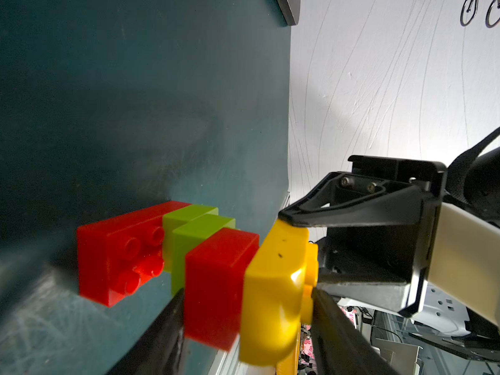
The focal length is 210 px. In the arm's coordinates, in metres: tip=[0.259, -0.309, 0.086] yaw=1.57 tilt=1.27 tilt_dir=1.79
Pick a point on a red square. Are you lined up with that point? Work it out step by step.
Red square: at (216, 279)
Spot straight below the gripper: (165, 277)
Error right in the image ~ -0.021 m, after correcting for the viewing angle (in raw pixels, the point is right of the landing spot)
Error up in the image ~ 0.024 m
Image right, in the arm's axes = (cos(yaw), sin(yaw)) = (cos(1.57), sin(1.57)) = (0.001, 1.000)
Image up, in the arm's axes = (-sin(yaw), cos(yaw)) = (-1.000, 0.001)
Move = error right * image right + error up * image up = -0.021 * (0.001, 1.000) + 0.024 * (-1.000, 0.001) = (-0.024, -0.021) m
New position = tip + move = (0.259, -0.309) + (-0.024, -0.021) = (0.235, -0.330) m
Length of the move = sqrt((-0.024)**2 + (-0.021)**2) = 0.032 m
Lined up (within 0.02 m)? 0.032 >= 0.02, so no
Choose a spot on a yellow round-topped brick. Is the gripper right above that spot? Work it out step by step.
Yellow round-topped brick: at (275, 292)
Spot straight below the gripper: (165, 277)
Error right in the image ~ -0.017 m, after correcting for the viewing angle (in raw pixels, the point is right of the landing spot)
Error up in the image ~ 0.021 m, after correcting for the viewing angle (in raw pixels, the point is below the landing spot)
Image right, in the arm's axes = (cos(yaw), sin(yaw)) = (cos(1.57), sin(1.57)) = (0.001, 1.000)
Image up, in the arm's axes = (-sin(yaw), cos(yaw)) = (-1.000, 0.001)
Move = error right * image right + error up * image up = -0.017 * (0.001, 1.000) + 0.021 * (-1.000, 0.001) = (-0.021, -0.017) m
New position = tip + move = (0.259, -0.309) + (-0.021, -0.017) = (0.238, -0.326) m
Length of the move = sqrt((-0.021)**2 + (-0.017)**2) = 0.027 m
Lined up (within 0.02 m)? 0.027 >= 0.02, so no
